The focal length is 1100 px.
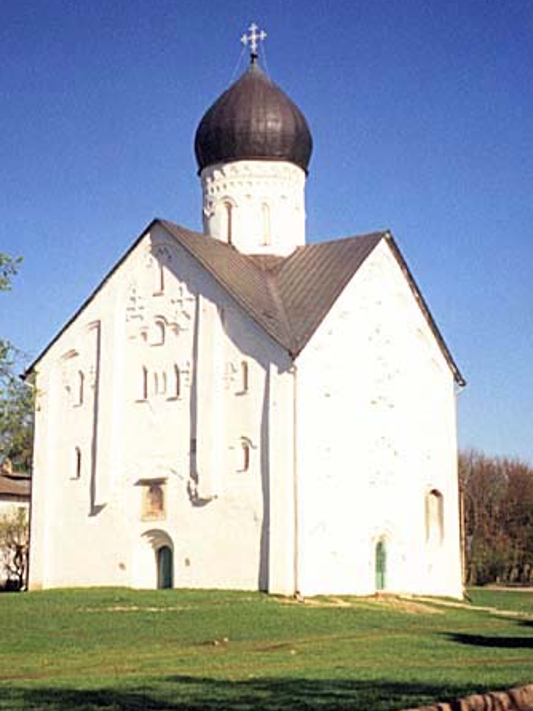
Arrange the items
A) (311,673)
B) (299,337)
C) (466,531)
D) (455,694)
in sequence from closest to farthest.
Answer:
1. (455,694)
2. (311,673)
3. (299,337)
4. (466,531)

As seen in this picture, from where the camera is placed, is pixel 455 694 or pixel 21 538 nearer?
pixel 455 694

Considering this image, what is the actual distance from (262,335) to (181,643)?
52.7 feet

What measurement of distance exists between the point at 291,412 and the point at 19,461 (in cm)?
3835

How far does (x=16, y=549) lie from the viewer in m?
50.2

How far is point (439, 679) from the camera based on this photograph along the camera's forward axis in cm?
1159

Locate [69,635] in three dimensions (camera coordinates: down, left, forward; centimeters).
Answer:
(471, 332, 1857)

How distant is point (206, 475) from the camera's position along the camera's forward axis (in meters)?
33.4

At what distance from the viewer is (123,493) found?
116 feet

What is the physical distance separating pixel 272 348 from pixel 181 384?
12.0 feet

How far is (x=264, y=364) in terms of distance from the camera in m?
33.0

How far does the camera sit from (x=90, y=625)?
68.5 ft

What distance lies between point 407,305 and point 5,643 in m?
24.3

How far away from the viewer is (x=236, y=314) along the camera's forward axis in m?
33.9

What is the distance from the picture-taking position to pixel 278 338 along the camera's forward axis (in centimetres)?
3256

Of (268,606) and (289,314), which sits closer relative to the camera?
(268,606)

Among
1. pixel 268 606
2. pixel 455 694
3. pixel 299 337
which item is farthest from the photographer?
pixel 299 337

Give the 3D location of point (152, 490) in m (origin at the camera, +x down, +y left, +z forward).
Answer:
(4.25, 3.60, 34.67)

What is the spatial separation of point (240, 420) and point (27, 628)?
1426 centimetres

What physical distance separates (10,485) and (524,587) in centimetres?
2688

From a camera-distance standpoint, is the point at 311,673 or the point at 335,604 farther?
the point at 335,604

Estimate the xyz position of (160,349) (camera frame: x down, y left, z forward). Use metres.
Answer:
(-0.18, 3.45, 35.58)

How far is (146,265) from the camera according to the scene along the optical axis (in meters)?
36.5
